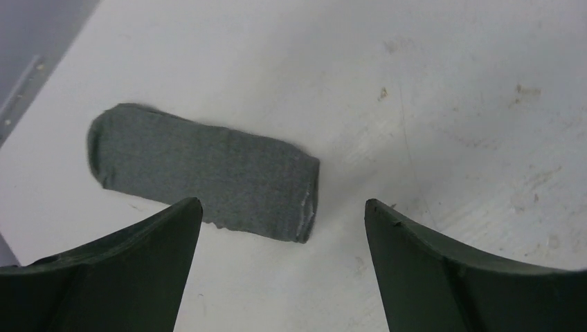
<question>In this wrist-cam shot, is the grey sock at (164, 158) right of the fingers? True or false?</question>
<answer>False.</answer>
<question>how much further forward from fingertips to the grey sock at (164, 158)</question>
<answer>114 mm.</answer>
